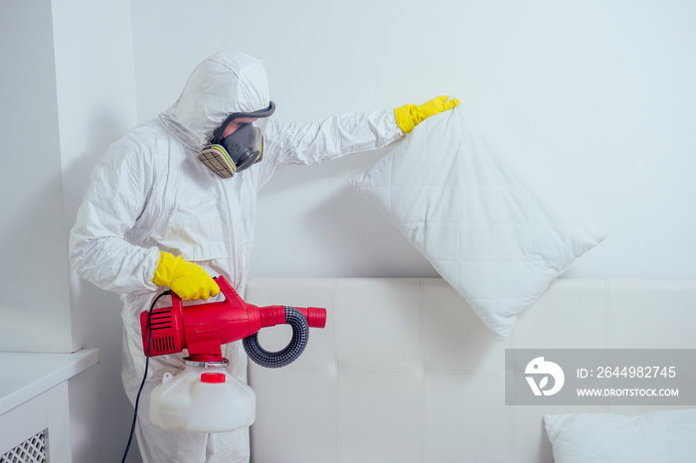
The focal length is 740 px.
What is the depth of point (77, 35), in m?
2.082
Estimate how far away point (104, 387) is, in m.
2.231
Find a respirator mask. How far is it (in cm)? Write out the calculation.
Position in the image: (236, 145)
Edges: (211, 169), (274, 103)
Apparent span = sqrt((274 - 211)^2 + (169 - 103)^2) = 91 px
True span: about 23.3 cm
Depth = focal length * true span / apparent span = 740 * 23.3 / 91 = 189.5 cm
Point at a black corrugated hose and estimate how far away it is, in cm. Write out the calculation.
Position in the image: (283, 353)
Edges: (254, 361), (307, 324)
Apparent span = sqrt((307 - 254)^2 + (361 - 324)^2) = 65 px
True span: about 16.2 cm
Depth = focal length * true span / apparent span = 740 * 16.2 / 65 = 184.4 cm
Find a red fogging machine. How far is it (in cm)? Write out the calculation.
Position in the image: (207, 362)
Edges: (131, 435), (320, 308)
Apparent span = sqrt((320 - 131)^2 + (435 - 308)^2) = 228 px
True span: about 54.2 cm
Depth = focal length * true span / apparent span = 740 * 54.2 / 228 = 175.9 cm
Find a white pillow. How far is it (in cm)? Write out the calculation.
Position in the image: (475, 218)
Edges: (398, 144), (547, 285)
Apparent span = sqrt((547 - 398)^2 + (285 - 144)^2) = 205 px
True span: about 55.7 cm
Depth = focal length * true span / apparent span = 740 * 55.7 / 205 = 201.1 cm
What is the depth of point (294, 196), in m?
2.280
